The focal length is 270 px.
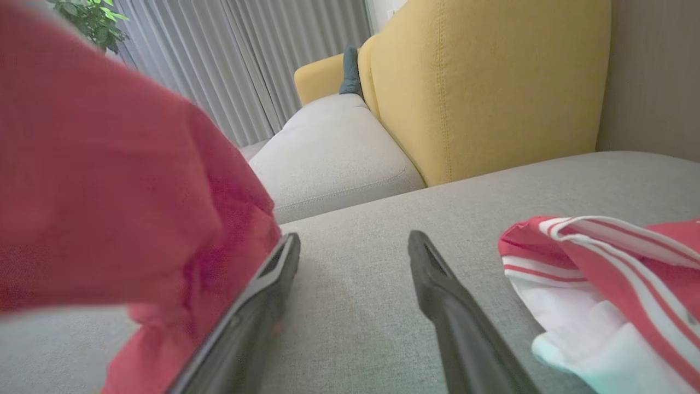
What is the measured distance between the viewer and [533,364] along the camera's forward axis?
0.152 metres

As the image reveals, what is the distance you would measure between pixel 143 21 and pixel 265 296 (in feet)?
14.233

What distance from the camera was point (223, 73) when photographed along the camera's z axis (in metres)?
3.221

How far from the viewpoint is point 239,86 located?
10.811ft

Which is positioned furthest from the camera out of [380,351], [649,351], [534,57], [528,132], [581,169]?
[528,132]

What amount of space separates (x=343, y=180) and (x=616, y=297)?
496 millimetres

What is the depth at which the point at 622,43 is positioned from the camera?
38.9 centimetres

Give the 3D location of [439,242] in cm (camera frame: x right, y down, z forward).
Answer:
(8.7, 2.3, 26.4)

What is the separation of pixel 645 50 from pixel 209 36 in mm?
3857

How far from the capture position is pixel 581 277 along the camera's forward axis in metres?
0.175

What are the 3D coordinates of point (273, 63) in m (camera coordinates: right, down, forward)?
(-0.922, -1.862, 3.203)

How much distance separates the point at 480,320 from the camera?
0.068 meters

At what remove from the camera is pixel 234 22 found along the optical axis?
2990 mm

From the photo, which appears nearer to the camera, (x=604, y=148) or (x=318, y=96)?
(x=604, y=148)

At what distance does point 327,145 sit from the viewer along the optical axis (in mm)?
797

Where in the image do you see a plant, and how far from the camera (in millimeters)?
(93, 18), 2335 millimeters

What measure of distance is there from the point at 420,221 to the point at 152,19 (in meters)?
4.176

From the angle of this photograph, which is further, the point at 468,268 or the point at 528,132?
the point at 528,132
